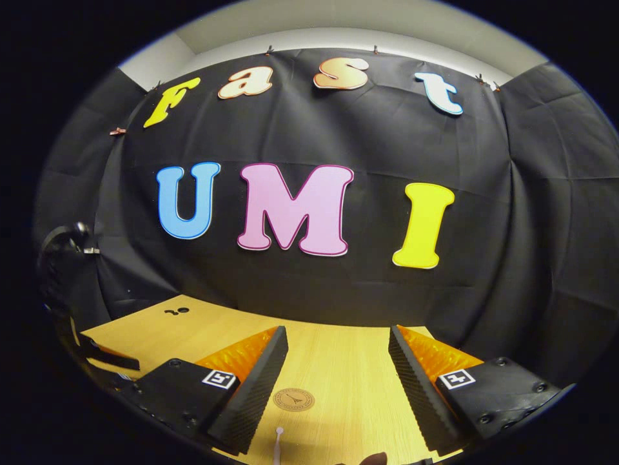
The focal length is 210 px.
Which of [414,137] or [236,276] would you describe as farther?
[236,276]

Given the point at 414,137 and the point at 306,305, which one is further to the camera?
the point at 306,305

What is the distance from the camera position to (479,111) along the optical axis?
0.481 meters

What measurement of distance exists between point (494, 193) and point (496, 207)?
0.199ft

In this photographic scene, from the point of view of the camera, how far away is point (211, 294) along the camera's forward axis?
2.518 ft

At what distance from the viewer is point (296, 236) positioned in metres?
0.654

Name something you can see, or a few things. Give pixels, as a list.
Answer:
- coaster [294,399]

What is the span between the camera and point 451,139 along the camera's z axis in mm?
529

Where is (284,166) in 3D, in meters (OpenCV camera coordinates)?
(-0.084, -0.233, 0.622)

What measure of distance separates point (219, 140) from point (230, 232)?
1.262 ft

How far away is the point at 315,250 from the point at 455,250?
47.8 cm

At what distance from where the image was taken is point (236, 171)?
0.646 meters

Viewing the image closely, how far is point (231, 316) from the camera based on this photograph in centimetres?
72.5

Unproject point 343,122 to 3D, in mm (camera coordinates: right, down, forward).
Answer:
(99, -407, 582)

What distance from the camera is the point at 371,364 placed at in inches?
17.17

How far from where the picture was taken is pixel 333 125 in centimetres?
58.8

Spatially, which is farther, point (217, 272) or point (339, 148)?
point (217, 272)

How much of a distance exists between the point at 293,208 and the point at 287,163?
165 mm
